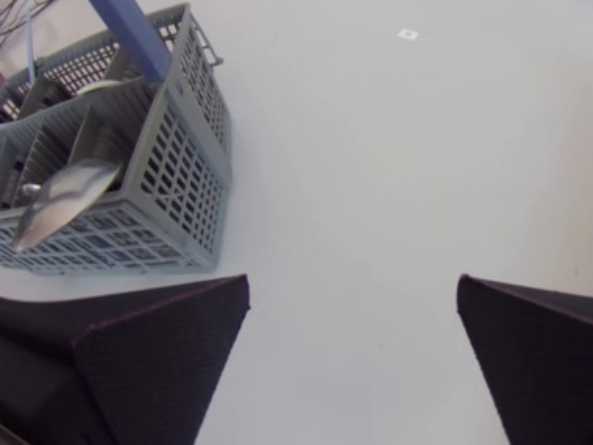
Measured from the camera, the surface at (434, 367) is 19 cm away.
Looking through the camera, the surface at (289, 250) is about 24 cm away.
For the surface at (576, 281) versus the surface at (213, 316), closer to the camera is the surface at (213, 316).
The camera sees the surface at (339, 183) at a depth of 26 cm.
In the real scene, the surface at (289, 250) and the surface at (434, 367) are separated by 12 cm, point to point.
The distance from the camera to the surface at (320, 266) is 23 cm.
